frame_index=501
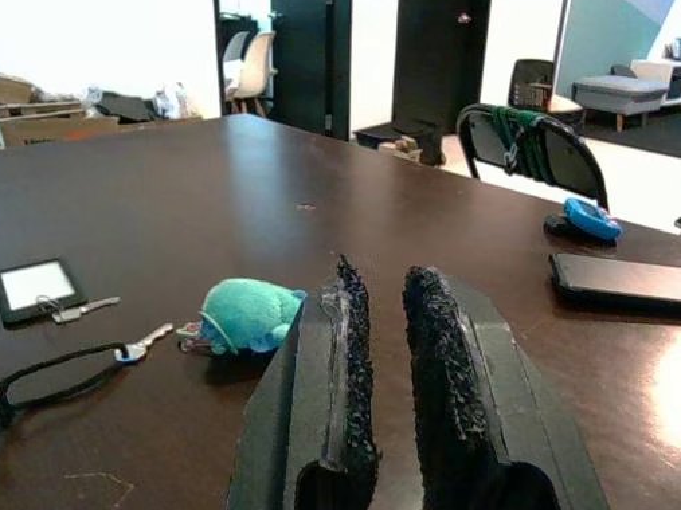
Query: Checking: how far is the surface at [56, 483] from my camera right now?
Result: The camera is 294 millimeters from the surface at [56, 483].
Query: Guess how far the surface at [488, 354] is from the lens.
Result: It's about 82 millimeters away.
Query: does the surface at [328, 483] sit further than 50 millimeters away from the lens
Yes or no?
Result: Yes.
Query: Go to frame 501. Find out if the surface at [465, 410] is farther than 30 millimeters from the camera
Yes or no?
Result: Yes.
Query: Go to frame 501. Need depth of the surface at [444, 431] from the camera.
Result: 77 millimeters.
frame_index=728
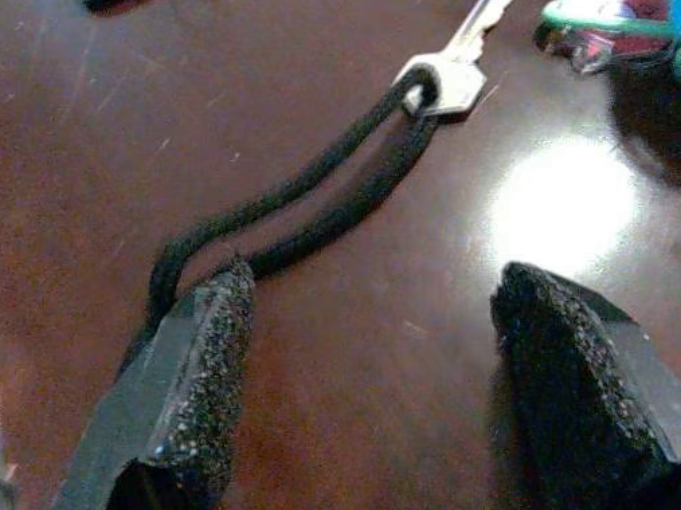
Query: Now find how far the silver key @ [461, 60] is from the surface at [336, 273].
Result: ~65 millimeters
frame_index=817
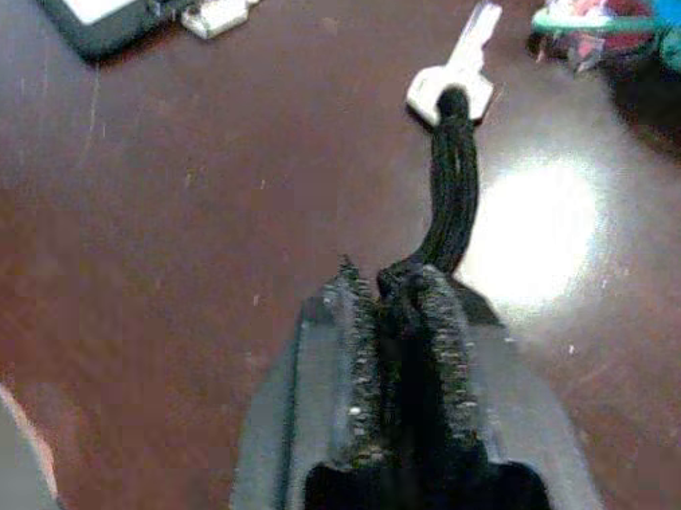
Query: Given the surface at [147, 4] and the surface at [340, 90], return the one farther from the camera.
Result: The surface at [147, 4] is the more distant one.
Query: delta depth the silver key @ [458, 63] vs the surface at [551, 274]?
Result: Estimated 31 millimeters.
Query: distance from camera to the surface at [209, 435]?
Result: It's roughly 111 millimeters from the lens.
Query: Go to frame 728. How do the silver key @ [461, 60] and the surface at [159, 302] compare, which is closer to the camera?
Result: The surface at [159, 302].
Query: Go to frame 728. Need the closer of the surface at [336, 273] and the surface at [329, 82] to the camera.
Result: The surface at [336, 273] is closer to the camera.
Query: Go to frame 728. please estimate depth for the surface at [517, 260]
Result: 112 millimeters from the camera.
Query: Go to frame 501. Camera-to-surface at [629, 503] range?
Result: 284 millimeters.
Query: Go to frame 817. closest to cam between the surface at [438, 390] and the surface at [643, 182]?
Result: The surface at [438, 390], by the look of it.
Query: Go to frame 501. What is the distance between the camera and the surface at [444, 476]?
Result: Somewhere near 76 millimeters.
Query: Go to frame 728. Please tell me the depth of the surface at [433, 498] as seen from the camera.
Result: Depth: 100 millimeters.
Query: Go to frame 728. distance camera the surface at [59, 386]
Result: About 114 millimeters.
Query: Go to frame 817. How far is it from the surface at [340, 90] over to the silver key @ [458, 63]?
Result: Looks like 33 millimeters.
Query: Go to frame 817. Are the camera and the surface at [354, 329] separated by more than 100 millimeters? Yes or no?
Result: No.
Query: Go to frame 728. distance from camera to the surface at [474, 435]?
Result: 104 millimeters.
